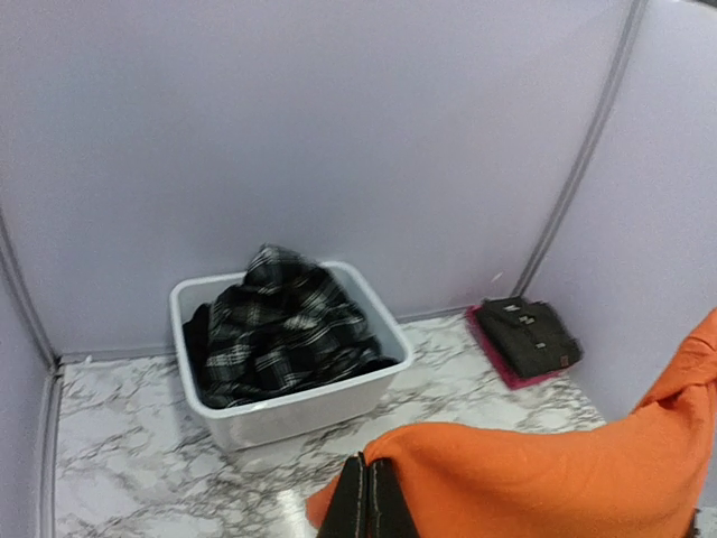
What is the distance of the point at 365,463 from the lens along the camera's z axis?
85 mm

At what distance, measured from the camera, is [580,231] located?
2.815 ft

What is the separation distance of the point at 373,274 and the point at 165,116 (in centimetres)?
50.8

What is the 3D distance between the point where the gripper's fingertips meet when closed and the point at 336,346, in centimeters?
49.7

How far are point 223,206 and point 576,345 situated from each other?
853 mm

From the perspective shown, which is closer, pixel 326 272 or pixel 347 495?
pixel 347 495

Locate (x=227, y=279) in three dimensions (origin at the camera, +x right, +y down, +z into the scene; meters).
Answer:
(-0.240, 0.005, 0.630)

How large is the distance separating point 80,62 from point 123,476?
0.608 meters

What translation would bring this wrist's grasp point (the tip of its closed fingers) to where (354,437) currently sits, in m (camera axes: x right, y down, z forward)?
(-0.020, 0.228, 0.527)

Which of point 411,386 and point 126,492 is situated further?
point 411,386

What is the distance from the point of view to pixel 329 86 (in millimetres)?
522

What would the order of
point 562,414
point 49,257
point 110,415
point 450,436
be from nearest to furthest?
point 450,436 → point 49,257 → point 110,415 → point 562,414

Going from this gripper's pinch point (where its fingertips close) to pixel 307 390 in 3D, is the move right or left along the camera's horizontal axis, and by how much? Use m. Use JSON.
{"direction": "left", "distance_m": 0.086}

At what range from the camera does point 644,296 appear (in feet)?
2.287

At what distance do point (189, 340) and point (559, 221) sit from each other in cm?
90.8

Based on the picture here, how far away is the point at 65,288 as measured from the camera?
52.7 centimetres

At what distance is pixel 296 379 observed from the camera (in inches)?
21.20

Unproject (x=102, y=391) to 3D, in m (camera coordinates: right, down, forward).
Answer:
(-0.481, 0.211, 0.555)

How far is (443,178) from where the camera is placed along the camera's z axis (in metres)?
0.712

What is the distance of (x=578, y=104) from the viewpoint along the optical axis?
71.3cm

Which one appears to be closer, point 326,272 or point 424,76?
point 424,76

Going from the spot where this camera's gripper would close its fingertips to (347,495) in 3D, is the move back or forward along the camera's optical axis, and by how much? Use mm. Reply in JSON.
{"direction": "back", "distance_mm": 21}

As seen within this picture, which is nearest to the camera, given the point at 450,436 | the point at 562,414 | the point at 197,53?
the point at 450,436

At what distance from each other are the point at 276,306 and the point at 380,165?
1.024ft

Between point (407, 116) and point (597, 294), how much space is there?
0.637 m

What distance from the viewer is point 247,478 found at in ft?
1.692

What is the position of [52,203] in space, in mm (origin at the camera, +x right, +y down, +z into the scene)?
(-486, -113, 440)
